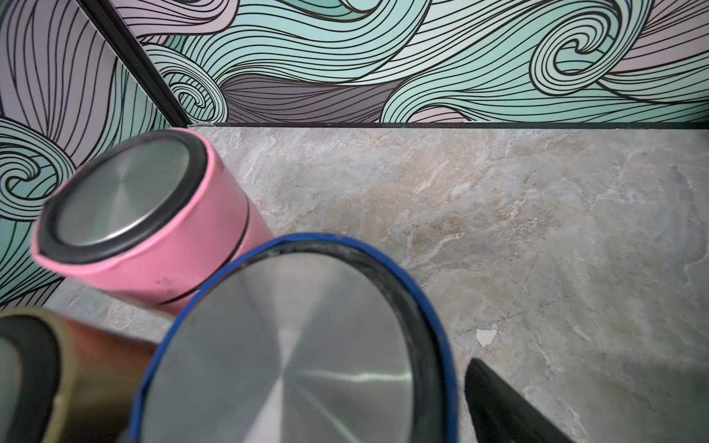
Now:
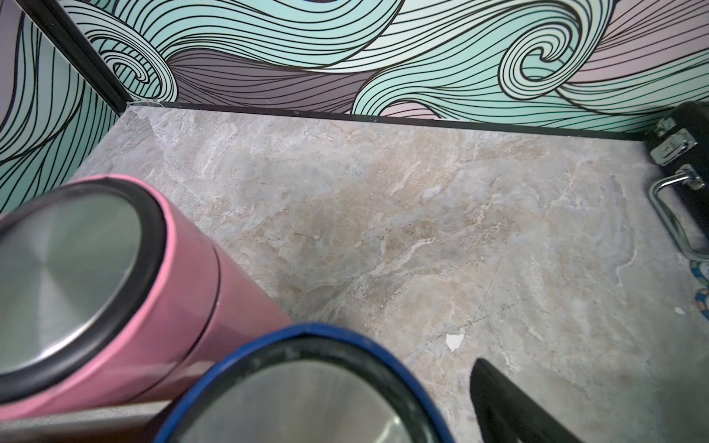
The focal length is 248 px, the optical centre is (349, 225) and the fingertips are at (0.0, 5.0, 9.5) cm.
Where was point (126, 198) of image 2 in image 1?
[182, 141]
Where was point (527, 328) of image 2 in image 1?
[571, 327]
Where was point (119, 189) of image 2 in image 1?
[179, 134]
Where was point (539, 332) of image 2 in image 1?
[585, 332]
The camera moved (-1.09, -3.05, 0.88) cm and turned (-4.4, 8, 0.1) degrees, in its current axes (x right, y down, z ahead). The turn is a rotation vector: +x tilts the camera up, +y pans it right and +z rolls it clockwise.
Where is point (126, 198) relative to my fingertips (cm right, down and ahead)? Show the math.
Same point in image 1: (182, 141)
Lens distortion: small
With the camera's turn undone = (182, 141) rotated by (4.4, -8, -0.1) degrees = (119, 108)
Disparity in y = 108 - 198 = -90 px
Pixels from centre = 108 - 225 = -117 px
Depth = (focal length × move down - pixels from centre × move ahead) / disparity = (248 × (-3.05) - (-117) × 0.88) / (-90) = (-756.4 - (-102.96)) / (-90) = -653.44 / (-90) = 7.3 cm
Right of the camera = (x - centre x) × depth / focal length = (126 - 349) × 7.3 / 248 = -6.6 cm
Down from the camera = (y - centre y) × depth / focal length = (198 - 225) × 7.3 / 248 = -0.8 cm
From the fingertips = (right, down, depth) - fingertips = (-6.6, -0.8, 7.3) - (0.0, 5.0, 9.5) = (-6.6, -5.8, -2.2) cm
Would the fingertips close on that exact spot? no
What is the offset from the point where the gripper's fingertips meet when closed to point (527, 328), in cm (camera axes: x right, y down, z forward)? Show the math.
Same point in image 1: (571, 327)
Lens distortion: small
With the camera's turn undone = (571, 327) rotated by (4.4, -8, -0.1) degrees = (511, 296)
Disparity in y = 296 - 328 = -32 px
Pixels from centre = 296 - 225 = 71 px
Depth = (focal length × move down - pixels from centre × move ahead) / disparity = (248 × (-3.05) - 71 × 0.88) / (-32) = (-756.4 - 62.48) / (-32) = -818.88 / (-32) = 25.6 cm
Right of the camera ≈ 18.4 cm
Down from the camera ≈ 9.9 cm
From the fingertips = (right, down, depth) - fingertips = (18.4, 9.9, 25.6) - (0.0, 5.0, 9.5) = (18.4, 4.9, 16.1) cm
Would the fingertips close on that exact spot? no
